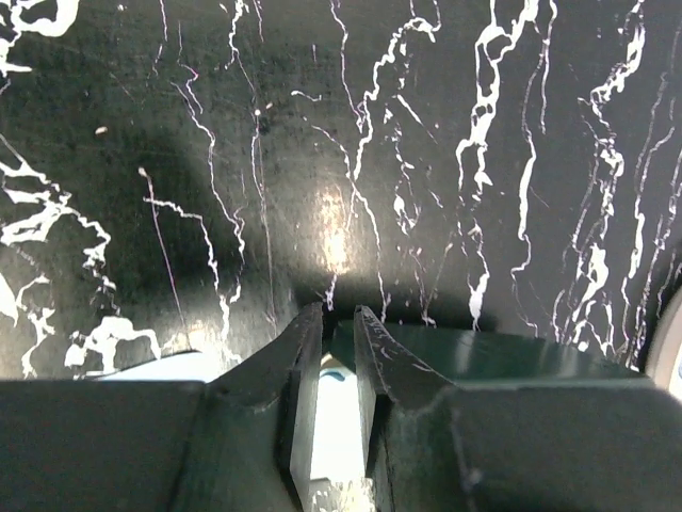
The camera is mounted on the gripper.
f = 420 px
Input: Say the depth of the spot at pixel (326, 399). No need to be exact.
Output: 8 inches
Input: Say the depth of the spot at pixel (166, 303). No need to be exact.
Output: 6 inches
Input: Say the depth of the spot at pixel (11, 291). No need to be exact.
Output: 5 inches
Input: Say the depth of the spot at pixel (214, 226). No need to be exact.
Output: 6 inches
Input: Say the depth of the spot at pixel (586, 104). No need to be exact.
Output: 10 inches
